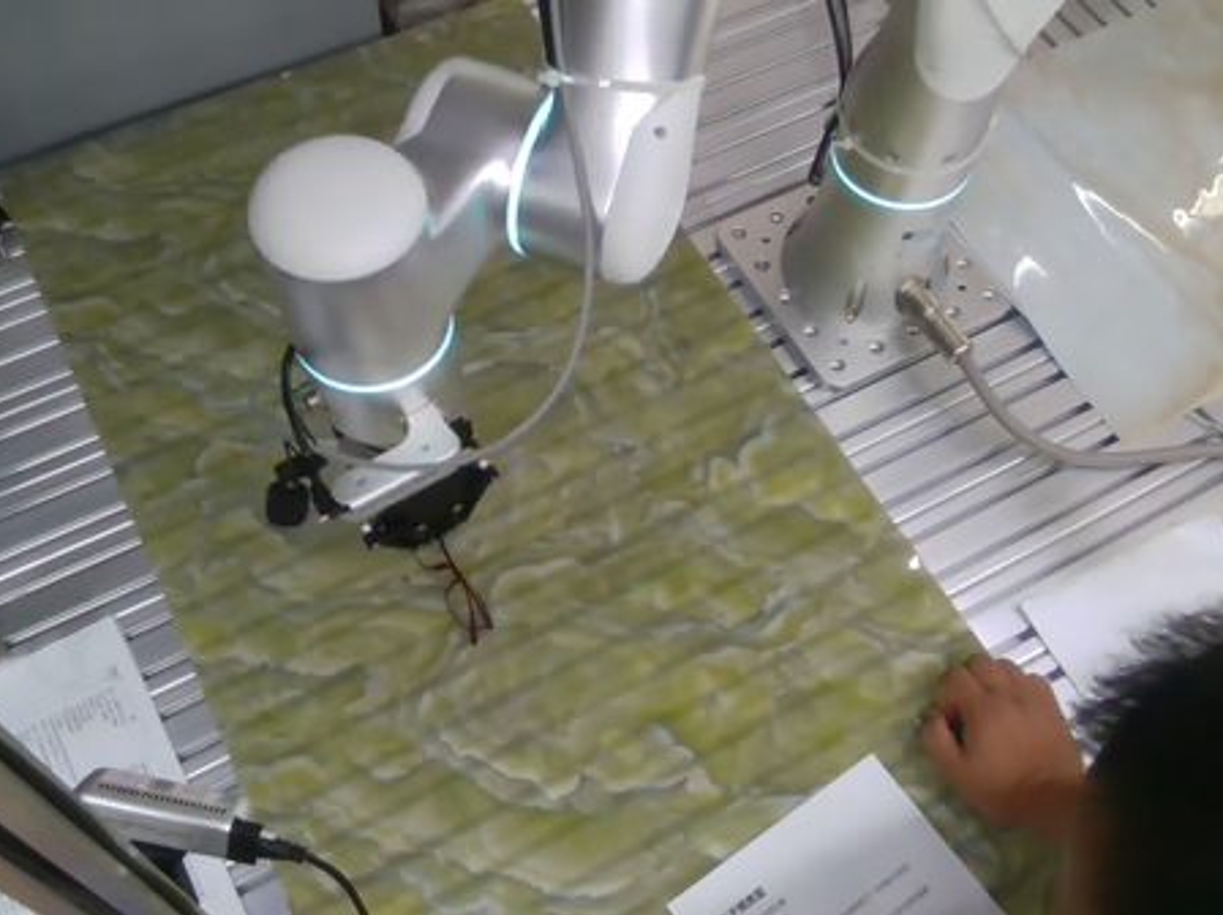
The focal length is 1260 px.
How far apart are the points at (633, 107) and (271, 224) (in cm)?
20.9
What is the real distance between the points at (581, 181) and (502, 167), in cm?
4.6
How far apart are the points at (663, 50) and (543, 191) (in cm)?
10.3
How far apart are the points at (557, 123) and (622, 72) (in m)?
0.049
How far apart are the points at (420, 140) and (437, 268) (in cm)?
7.0
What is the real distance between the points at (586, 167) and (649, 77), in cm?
6.0
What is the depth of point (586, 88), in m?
0.698
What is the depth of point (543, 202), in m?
0.724
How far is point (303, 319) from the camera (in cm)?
70.7
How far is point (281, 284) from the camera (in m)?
0.685
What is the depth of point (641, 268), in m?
0.742
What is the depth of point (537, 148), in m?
0.720
